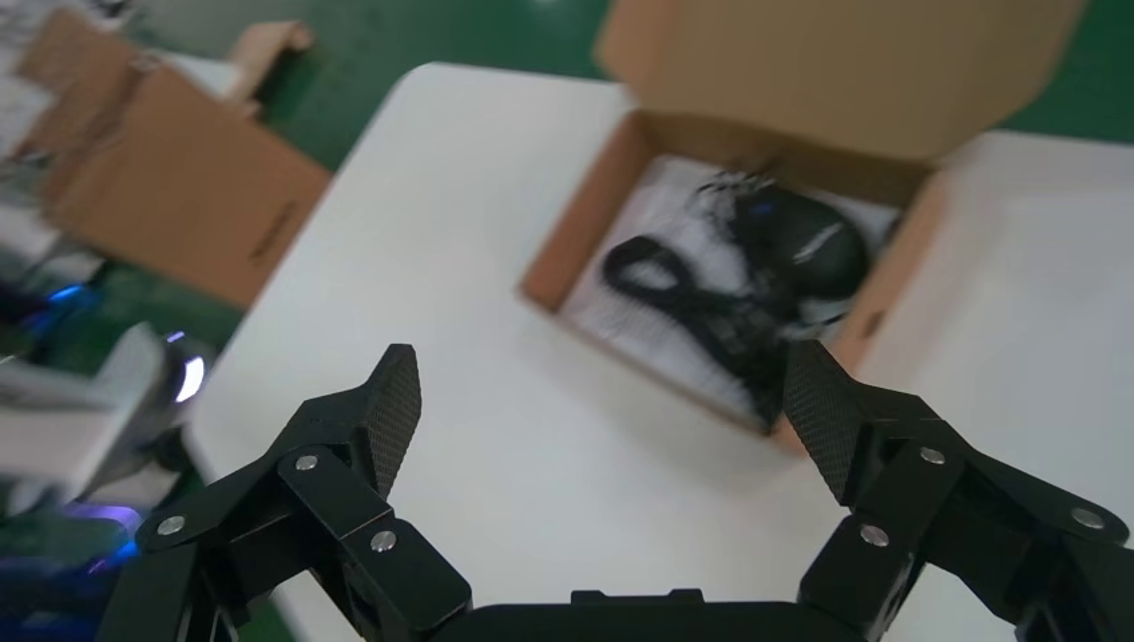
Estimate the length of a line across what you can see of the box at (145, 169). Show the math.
Physical size ≈ 39.4 cm
Endpoints: (96, 247), (197, 88)
Size in pixels = √((197 - 96)² + (247 - 88)²) = 188 px
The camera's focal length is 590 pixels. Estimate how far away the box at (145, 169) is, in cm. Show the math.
Distance = focal length × physical size / size in pixels = 590 × 39.4 / 188 = 123.6 cm
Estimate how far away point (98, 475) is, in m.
1.847
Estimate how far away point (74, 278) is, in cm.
360.1
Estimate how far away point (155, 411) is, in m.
1.926
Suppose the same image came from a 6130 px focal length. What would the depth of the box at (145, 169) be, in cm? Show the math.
Distance = focal length × physical size / size in pixels = 6130 × 39.4 / 188 = 1284.7 cm
